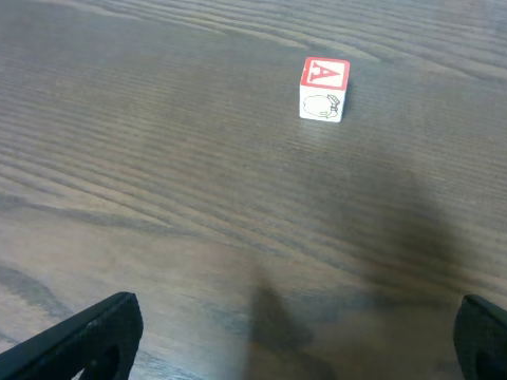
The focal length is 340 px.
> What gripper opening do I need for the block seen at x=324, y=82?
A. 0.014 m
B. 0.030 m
B
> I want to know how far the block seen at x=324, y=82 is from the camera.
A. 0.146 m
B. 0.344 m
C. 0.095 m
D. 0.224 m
D
